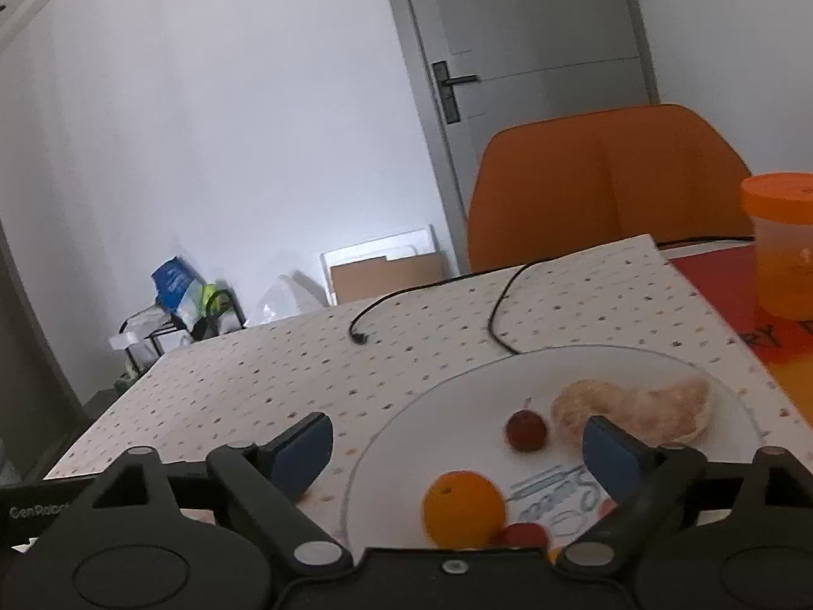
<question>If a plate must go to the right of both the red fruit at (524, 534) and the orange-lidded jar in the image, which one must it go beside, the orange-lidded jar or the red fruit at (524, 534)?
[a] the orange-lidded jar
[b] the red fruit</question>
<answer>a</answer>
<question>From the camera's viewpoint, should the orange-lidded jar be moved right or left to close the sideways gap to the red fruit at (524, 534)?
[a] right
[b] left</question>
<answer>b</answer>
